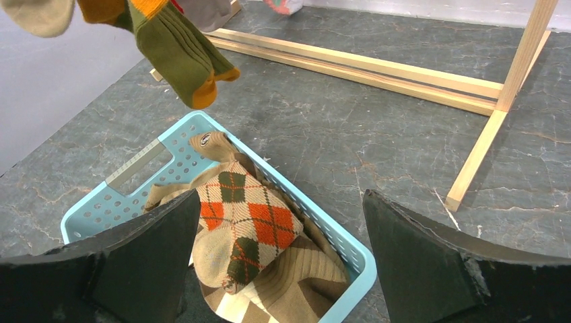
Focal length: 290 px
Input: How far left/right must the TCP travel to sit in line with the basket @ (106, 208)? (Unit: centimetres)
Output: Relative to the jaws, the side-to-side position of the basket @ (106, 208) is 21.8 centimetres to the left.
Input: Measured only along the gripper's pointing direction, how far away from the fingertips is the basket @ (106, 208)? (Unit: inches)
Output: The fingertips would draw even with the basket @ (106, 208) after a forward move of 3.9 inches.
